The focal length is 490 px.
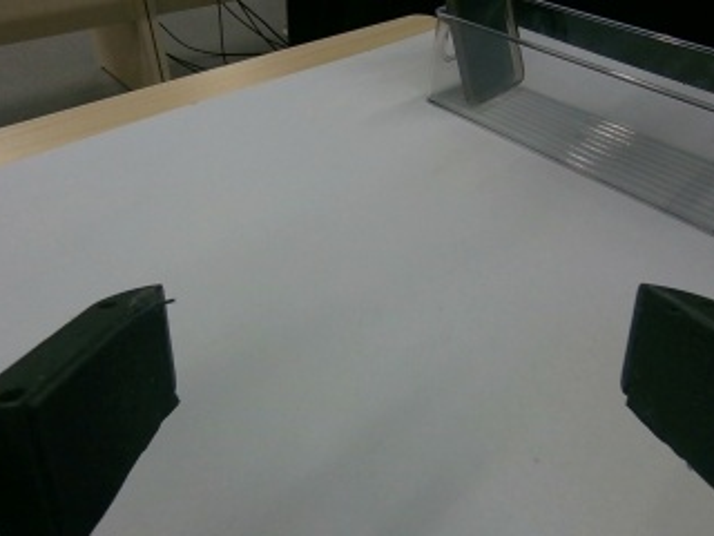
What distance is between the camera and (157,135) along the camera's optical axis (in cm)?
36.3

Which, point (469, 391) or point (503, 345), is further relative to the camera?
point (503, 345)

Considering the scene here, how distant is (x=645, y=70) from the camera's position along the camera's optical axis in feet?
1.183

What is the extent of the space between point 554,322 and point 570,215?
0.328ft

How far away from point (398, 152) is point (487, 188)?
0.073 metres

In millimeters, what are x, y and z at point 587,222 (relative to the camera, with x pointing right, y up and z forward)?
(152, 30, 317)

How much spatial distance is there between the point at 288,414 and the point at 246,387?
23 millimetres

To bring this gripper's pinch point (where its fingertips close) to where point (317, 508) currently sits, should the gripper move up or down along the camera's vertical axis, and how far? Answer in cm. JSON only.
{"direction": "down", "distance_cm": 8.2}

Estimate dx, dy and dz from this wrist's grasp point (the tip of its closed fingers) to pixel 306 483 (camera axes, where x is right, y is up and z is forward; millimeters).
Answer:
(-29, -76, 73)

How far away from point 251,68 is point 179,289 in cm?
32.8

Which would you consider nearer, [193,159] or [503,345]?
[503,345]

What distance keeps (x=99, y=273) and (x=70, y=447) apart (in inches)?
8.66

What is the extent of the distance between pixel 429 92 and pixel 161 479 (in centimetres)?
37.6

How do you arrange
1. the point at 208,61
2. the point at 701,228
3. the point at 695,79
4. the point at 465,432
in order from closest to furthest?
the point at 465,432, the point at 701,228, the point at 695,79, the point at 208,61

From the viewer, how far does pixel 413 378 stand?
224 mm

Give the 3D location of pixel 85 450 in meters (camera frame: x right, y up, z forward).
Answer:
(-0.037, -0.025, 0.066)

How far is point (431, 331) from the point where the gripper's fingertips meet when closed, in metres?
0.136

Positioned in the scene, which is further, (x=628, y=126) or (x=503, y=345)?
(x=628, y=126)

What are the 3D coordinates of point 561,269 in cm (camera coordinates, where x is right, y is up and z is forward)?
(12.0, -0.1, 28.4)

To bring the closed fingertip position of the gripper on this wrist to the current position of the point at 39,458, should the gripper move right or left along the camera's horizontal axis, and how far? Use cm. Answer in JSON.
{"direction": "left", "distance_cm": 4.8}

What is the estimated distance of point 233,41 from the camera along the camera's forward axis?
2005 millimetres

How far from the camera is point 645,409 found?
9.1 cm

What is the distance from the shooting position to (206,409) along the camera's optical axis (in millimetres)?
206

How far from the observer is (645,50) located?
0.357m

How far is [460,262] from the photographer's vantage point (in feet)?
0.928

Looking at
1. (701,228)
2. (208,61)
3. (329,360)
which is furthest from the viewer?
(208,61)

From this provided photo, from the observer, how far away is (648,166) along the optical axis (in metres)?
0.352
